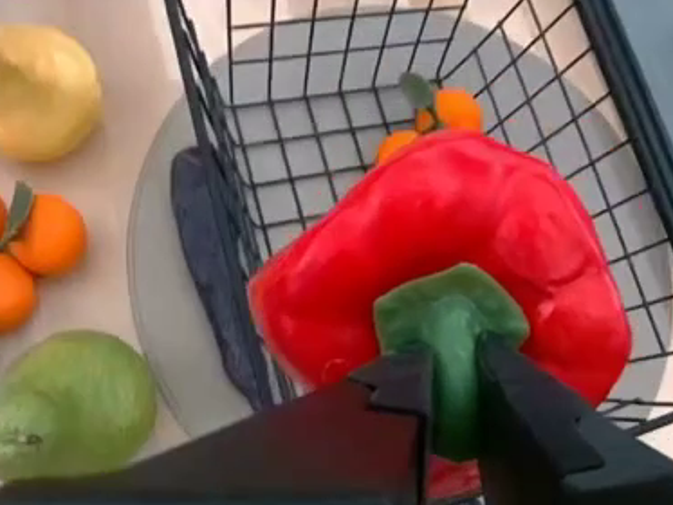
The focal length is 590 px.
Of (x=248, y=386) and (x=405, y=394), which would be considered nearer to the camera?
(x=405, y=394)

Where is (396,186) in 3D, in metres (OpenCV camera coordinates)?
(0.011, -0.012, 0.110)

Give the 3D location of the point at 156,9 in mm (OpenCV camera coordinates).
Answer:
(-122, -165, 412)

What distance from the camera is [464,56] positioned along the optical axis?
44.5 centimetres

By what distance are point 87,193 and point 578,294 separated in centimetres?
32.7

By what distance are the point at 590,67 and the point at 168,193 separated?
34.3 cm

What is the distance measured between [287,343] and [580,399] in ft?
0.198

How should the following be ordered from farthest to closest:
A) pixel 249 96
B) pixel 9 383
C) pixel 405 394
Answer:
1. pixel 249 96
2. pixel 9 383
3. pixel 405 394

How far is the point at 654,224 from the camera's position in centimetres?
43.1

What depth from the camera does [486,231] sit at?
10.9 cm

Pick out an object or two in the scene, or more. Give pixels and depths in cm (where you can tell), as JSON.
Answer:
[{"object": "red pepper", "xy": [442, 293], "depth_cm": 10.7}, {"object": "basket", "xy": [650, 293]}]

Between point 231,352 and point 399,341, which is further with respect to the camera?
point 231,352

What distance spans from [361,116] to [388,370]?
35.1 cm

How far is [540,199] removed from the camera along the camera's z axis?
110 millimetres

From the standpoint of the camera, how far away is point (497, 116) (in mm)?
403

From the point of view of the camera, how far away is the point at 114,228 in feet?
1.195

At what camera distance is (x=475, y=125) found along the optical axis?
40.1cm

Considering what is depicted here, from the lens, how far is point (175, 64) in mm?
403
